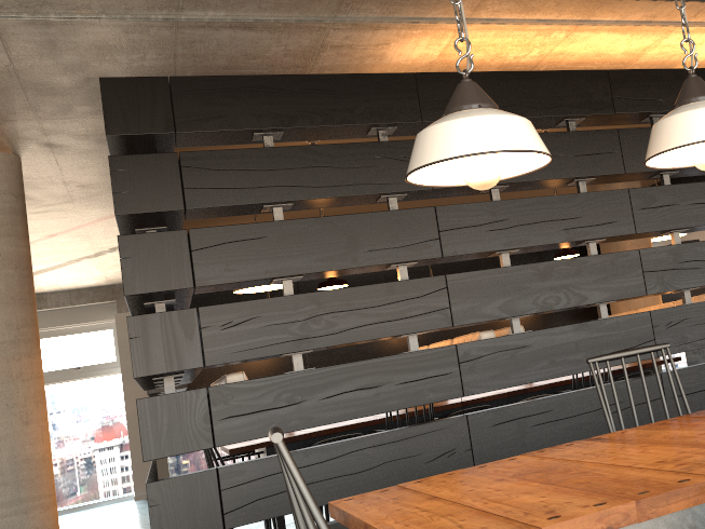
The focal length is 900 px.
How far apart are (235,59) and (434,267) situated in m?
5.60

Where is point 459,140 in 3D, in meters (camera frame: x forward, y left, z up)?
(2.10, -0.23, 0.28)

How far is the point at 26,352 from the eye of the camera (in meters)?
7.30

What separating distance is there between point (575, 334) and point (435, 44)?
2067mm

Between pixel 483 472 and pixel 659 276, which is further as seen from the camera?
pixel 659 276

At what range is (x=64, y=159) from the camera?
25.5ft

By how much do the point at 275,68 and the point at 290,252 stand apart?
1611 millimetres

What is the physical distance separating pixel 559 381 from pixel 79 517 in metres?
10.0

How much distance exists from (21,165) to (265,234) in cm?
328

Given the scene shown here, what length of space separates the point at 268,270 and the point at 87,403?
1098 cm

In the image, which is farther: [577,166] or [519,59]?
[519,59]

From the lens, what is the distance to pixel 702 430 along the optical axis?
2.39m

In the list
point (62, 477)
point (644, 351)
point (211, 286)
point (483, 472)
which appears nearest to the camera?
point (483, 472)

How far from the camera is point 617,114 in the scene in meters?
5.45

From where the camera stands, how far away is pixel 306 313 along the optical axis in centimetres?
494

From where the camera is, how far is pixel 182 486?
15.6ft

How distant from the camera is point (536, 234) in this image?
521cm

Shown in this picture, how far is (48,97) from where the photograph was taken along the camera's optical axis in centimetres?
633

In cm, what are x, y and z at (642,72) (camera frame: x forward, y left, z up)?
(549, -177, 122)

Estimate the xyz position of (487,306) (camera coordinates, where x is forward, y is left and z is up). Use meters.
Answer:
(5.10, -0.72, -0.24)

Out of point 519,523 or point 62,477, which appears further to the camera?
point 62,477

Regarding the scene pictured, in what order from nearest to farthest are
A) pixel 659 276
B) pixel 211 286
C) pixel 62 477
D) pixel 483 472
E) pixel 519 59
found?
pixel 483 472 → pixel 211 286 → pixel 659 276 → pixel 519 59 → pixel 62 477

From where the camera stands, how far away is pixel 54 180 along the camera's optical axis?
8.42 m
